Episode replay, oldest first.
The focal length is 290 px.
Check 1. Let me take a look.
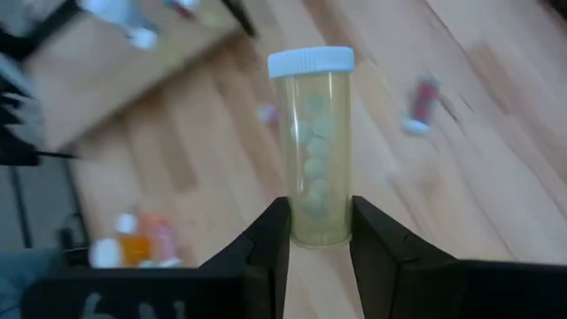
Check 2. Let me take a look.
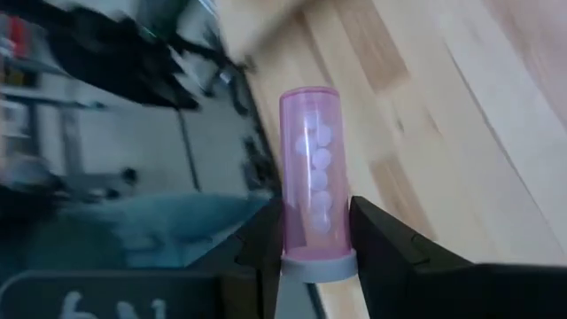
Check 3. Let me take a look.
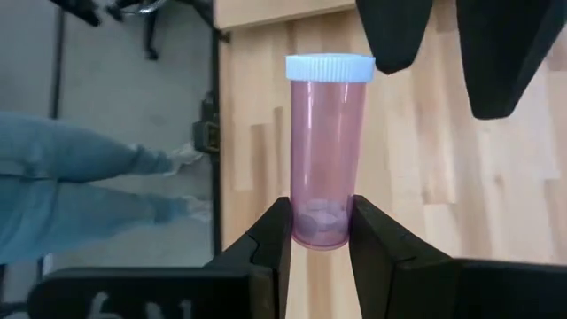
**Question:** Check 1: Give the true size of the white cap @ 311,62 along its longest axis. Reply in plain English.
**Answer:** Best guess, 0.026 m.

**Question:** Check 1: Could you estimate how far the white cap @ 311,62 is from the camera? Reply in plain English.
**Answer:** Roughly 0.083 m.

